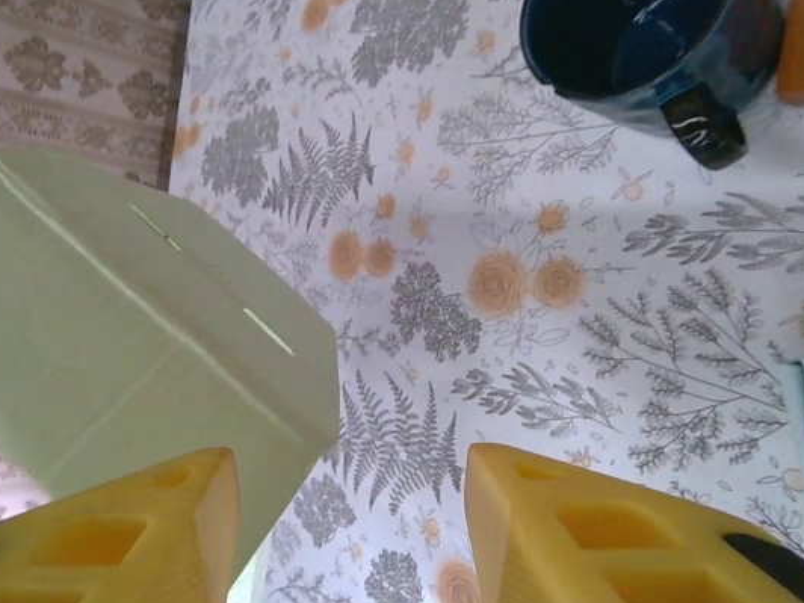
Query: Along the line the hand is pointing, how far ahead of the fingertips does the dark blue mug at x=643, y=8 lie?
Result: Roughly 25.6 centimetres ahead of the tips.
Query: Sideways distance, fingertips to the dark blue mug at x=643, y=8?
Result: 15.6 centimetres right.
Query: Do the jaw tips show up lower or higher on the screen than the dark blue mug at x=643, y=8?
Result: The jaw tips are lower in the photo.
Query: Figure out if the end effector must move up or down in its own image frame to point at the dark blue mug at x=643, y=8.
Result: Up, as the camera sees it.
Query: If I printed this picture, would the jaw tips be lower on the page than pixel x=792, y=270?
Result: Yes.
